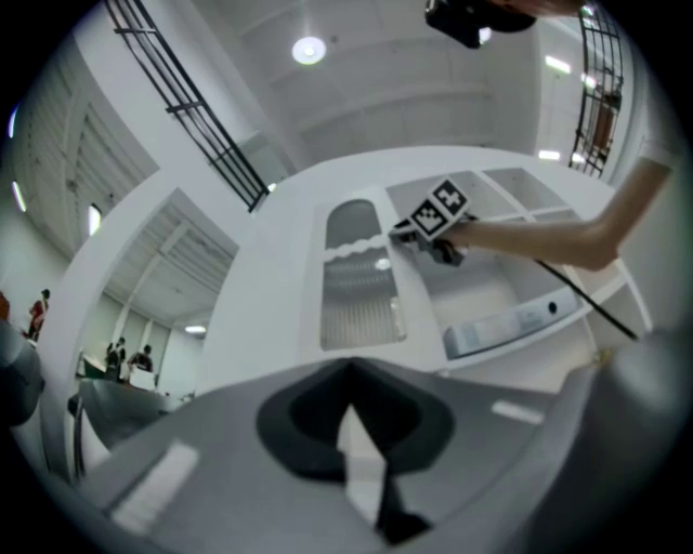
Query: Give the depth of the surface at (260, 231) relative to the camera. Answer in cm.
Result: 141.0 cm
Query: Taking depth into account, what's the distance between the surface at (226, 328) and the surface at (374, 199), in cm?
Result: 106.6 cm
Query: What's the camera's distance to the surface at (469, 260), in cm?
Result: 49.0 cm
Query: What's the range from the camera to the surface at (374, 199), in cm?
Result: 55.2 cm
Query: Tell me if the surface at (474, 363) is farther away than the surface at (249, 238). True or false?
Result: False
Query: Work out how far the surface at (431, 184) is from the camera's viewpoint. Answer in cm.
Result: 57.7 cm
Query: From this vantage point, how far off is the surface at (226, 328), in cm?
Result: 84.1 cm
